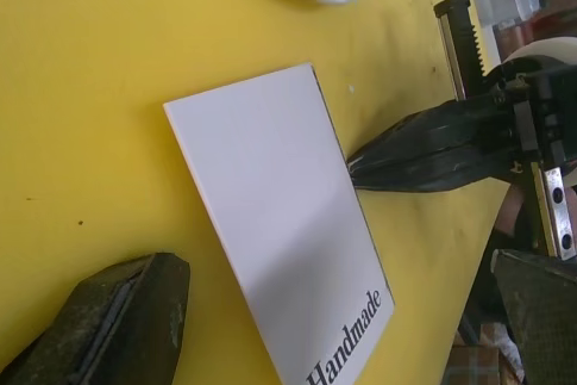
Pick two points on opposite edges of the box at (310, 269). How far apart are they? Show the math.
Actual span ≈ 8.2 cm
Endpoints: (236, 83), (355, 381)
Span in the image = √((355 - 236)² + (381 - 83)²) = 321 px
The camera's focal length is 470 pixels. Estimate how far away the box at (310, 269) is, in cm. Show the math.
Distance = focal length · actual span / span in the image = 470 · 8.2 / 321 = 12.0 cm
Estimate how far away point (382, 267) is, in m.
0.16
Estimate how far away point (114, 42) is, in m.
0.09
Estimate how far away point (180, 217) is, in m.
0.10
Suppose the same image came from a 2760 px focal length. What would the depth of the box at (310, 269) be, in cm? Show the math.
Distance = focal length · actual span / span in the image = 2760 · 8.2 / 321 = 70.5 cm
